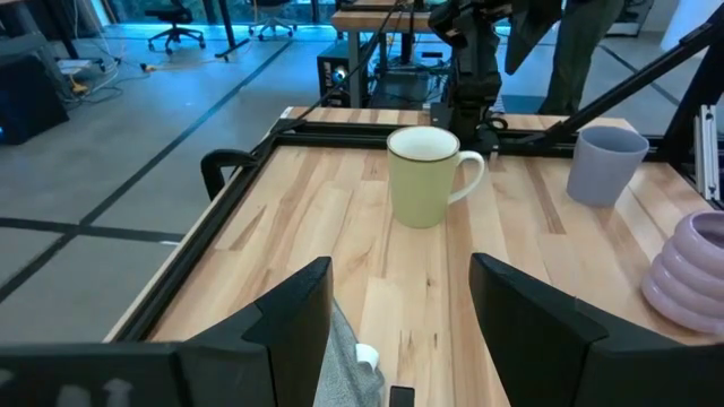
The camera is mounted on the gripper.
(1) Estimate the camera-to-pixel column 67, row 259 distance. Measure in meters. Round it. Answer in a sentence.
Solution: The estimated depth of pixel column 67, row 259 from the camera is 1.7 m.
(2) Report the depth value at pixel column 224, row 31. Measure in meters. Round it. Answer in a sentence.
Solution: In this image, the depth of pixel column 224, row 31 is roughly 4.8 m.
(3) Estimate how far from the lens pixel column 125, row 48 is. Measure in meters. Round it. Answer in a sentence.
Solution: Pixel column 125, row 48 sits 4.5 m from the camera.
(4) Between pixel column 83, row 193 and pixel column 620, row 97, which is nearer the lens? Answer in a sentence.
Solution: Between pixel column 620, row 97 and pixel column 83, row 193, the one more in the foreground is pixel column 620, row 97.
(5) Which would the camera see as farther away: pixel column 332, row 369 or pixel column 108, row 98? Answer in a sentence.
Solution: Comparing how far pixel column 332, row 369 and pixel column 108, row 98 are from the camera, the farther is pixel column 108, row 98.
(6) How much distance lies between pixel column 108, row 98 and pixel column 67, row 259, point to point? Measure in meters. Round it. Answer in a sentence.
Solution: The actual distance between pixel column 108, row 98 and pixel column 67, row 259 is close to 2.2 m.
